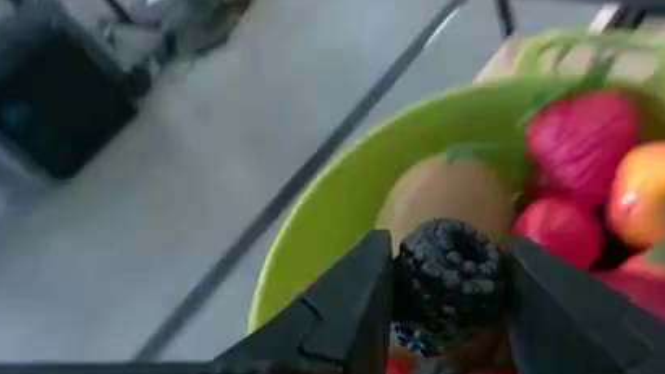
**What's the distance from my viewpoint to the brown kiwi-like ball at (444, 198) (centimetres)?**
Approximately 15.7cm.

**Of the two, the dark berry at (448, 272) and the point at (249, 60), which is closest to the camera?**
The dark berry at (448, 272).

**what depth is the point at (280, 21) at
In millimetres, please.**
Approximately 2630mm.

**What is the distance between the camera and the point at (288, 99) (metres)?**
Approximately 2.201m.

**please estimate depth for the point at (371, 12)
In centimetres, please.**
Approximately 234.4cm.

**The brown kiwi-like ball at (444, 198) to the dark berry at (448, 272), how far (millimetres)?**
Approximately 68mm.

